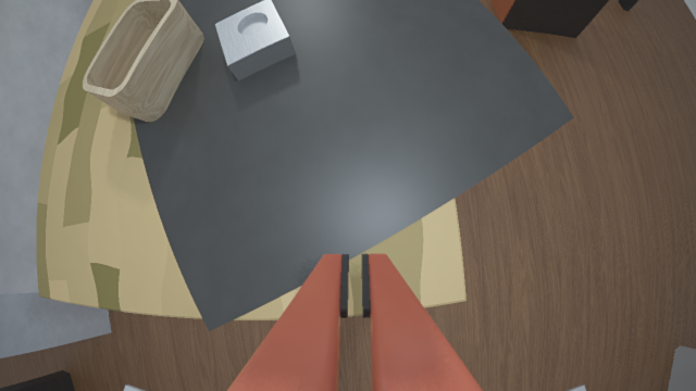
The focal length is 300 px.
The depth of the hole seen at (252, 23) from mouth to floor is 0.007 metres.
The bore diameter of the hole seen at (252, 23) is 0.030 metres.
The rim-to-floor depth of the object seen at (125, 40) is 0.056 metres.
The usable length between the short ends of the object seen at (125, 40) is 0.104 metres.
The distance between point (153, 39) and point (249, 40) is 0.091 metres.
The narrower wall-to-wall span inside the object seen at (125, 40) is 0.073 metres.
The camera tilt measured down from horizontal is 80 deg.
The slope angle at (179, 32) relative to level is 90 deg.
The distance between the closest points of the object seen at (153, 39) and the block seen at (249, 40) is 0.028 metres.
